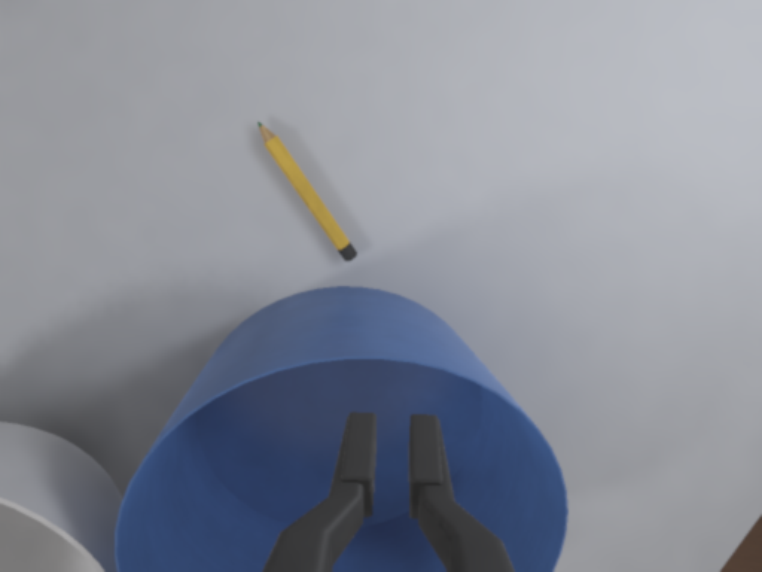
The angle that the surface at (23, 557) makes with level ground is 43°.
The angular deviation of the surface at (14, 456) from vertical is 12°.
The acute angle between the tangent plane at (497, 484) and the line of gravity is 6°.
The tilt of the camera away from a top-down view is 22°.
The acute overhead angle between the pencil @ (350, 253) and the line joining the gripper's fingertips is 57°.
